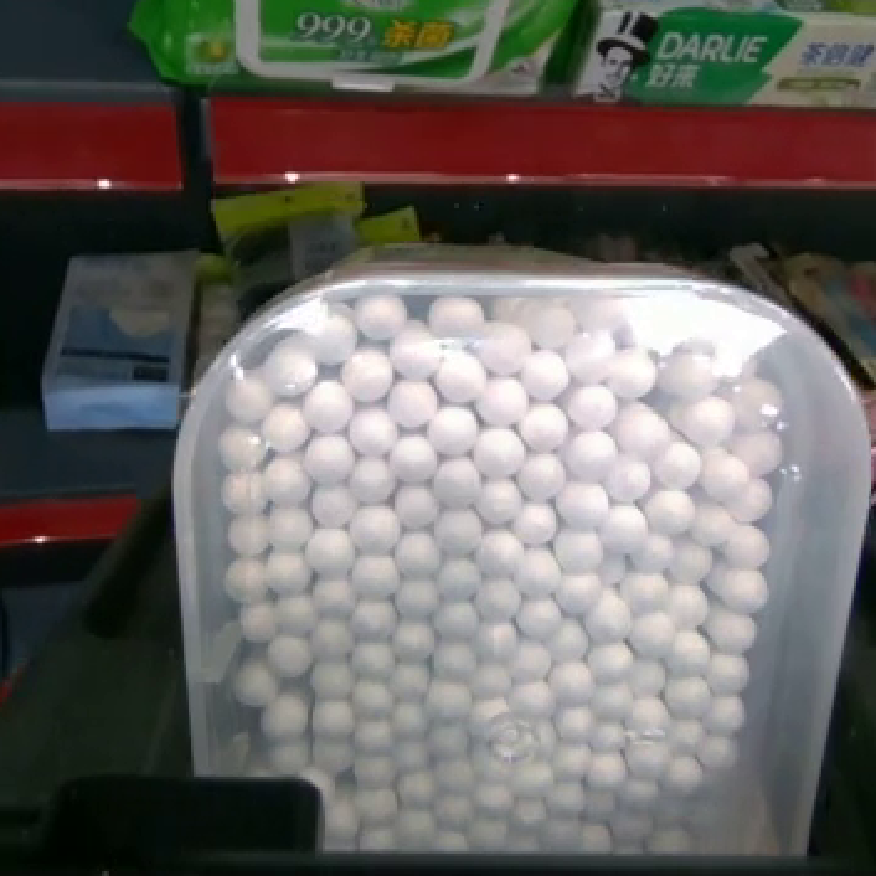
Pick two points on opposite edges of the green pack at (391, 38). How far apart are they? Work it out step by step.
True span: about 19.7 cm
Edges: (140, 38), (557, 38)
Span in pixels = 557 - 140 = 417 px
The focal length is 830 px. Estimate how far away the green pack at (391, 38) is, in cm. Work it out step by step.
Depth = focal length * true span / span in pixels = 830 * 19.7 / 417 = 39.2 cm
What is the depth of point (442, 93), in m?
0.403
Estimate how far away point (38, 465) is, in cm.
73.8
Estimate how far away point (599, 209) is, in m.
0.890
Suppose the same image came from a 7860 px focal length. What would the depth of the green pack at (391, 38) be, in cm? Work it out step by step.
Depth = focal length * true span / span in pixels = 7860 * 19.7 / 417 = 371.3 cm
